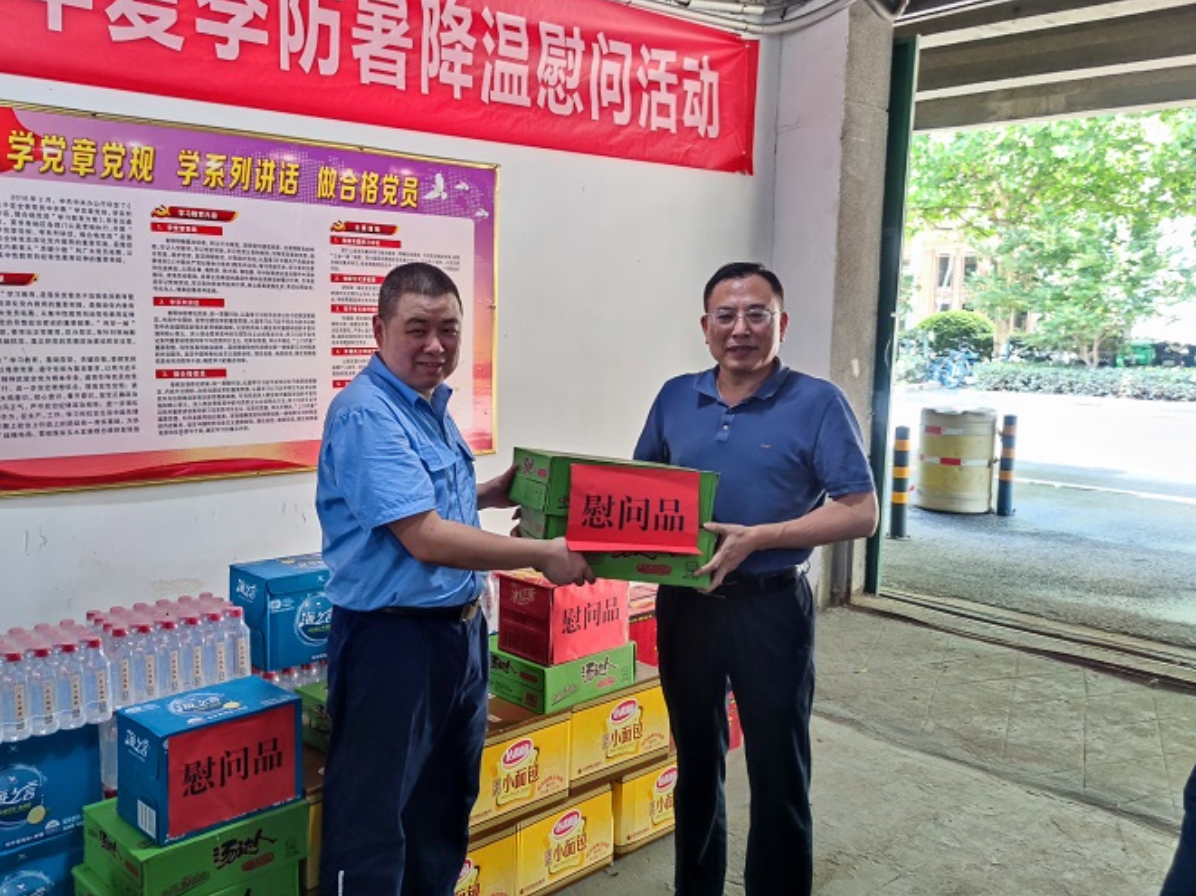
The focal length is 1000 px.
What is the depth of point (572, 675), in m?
2.943
